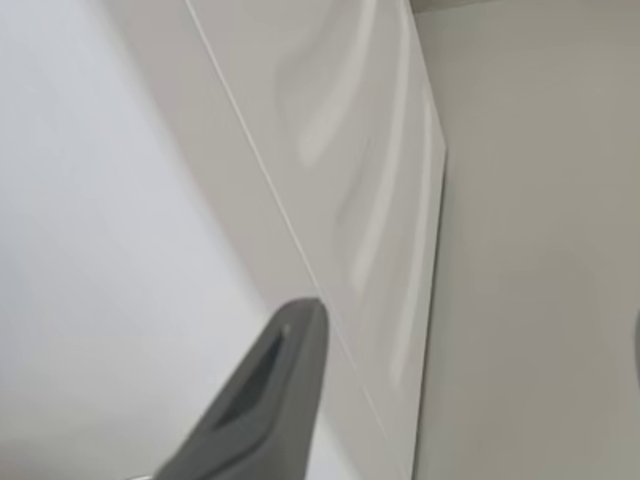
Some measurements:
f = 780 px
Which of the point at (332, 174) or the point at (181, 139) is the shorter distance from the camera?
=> point at (181, 139)
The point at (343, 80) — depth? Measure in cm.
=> 45.6
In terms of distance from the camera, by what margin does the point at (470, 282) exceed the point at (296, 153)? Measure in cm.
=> 26.0
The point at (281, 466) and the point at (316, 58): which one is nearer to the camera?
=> point at (281, 466)
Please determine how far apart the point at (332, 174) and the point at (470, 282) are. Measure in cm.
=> 25.3
